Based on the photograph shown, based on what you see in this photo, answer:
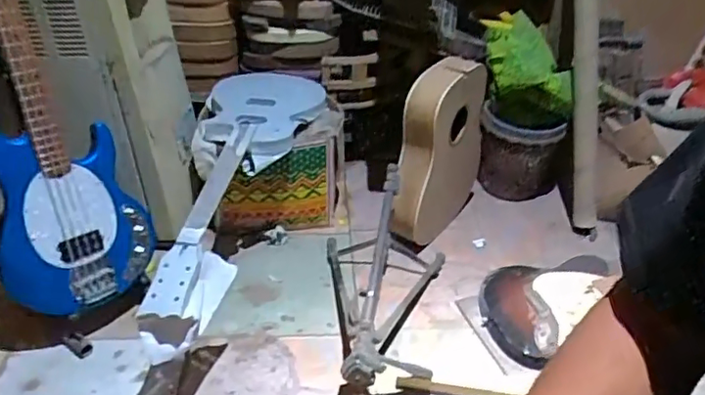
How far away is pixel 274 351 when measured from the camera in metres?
1.320

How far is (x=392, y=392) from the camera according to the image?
122.6cm

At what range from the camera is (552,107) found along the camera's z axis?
1673 millimetres

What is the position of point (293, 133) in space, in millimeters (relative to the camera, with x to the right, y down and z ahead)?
(-156, -169, 1511)

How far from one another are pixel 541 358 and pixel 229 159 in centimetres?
85.6

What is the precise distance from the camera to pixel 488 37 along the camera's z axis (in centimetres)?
182.3

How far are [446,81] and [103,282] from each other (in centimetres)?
92.9

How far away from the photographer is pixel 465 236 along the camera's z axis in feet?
5.519

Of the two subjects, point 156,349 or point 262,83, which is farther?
point 262,83

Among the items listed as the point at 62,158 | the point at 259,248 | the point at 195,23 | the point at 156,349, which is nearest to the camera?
the point at 156,349

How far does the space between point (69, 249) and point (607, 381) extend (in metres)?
1.157

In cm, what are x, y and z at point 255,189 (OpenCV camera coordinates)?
(-26.2, -2.2, 154.5)

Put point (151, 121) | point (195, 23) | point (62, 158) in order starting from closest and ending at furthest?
point (62, 158) < point (151, 121) < point (195, 23)

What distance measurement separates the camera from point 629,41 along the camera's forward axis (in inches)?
72.45

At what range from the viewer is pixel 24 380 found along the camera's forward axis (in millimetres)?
1232

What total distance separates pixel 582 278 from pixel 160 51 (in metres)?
1.199

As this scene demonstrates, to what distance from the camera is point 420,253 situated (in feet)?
5.211

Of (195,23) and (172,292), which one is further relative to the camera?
(195,23)

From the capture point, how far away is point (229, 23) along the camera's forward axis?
1.775 metres

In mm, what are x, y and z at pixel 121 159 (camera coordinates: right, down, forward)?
(-553, -90, 1376)

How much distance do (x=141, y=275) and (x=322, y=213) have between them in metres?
0.537

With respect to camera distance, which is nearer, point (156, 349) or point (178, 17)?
point (156, 349)

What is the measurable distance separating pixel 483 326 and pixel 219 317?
632 mm
